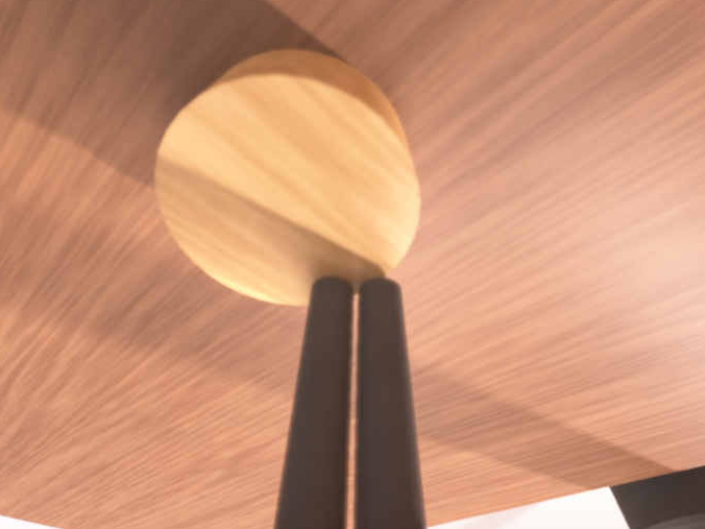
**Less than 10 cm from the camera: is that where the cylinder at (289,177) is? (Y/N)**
Y

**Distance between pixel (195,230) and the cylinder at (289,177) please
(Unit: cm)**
about 2.6 cm

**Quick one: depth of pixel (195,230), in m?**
about 0.081 m

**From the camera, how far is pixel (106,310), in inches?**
about 5.2 in

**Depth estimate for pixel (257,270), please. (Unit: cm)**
about 8.8 cm

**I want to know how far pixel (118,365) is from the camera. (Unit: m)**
about 0.156 m

